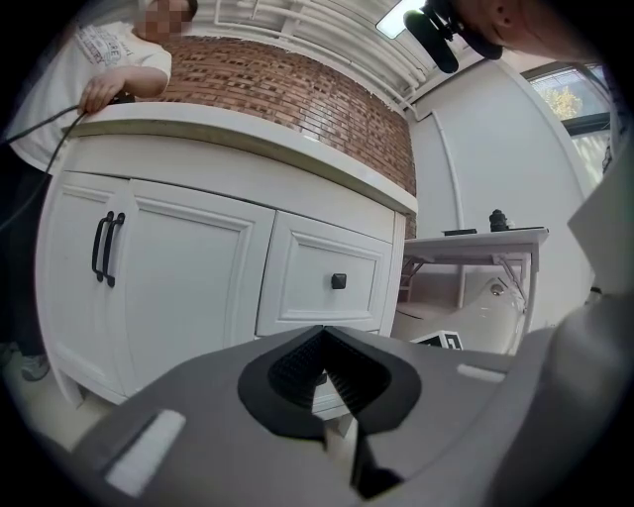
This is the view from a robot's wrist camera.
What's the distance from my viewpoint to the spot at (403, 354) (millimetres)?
61
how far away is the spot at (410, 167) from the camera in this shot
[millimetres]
1189
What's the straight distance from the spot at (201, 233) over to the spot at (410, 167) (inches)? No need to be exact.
65
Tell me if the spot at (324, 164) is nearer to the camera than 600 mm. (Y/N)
Y.
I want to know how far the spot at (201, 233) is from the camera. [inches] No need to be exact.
8
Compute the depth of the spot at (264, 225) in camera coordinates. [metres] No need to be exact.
0.24
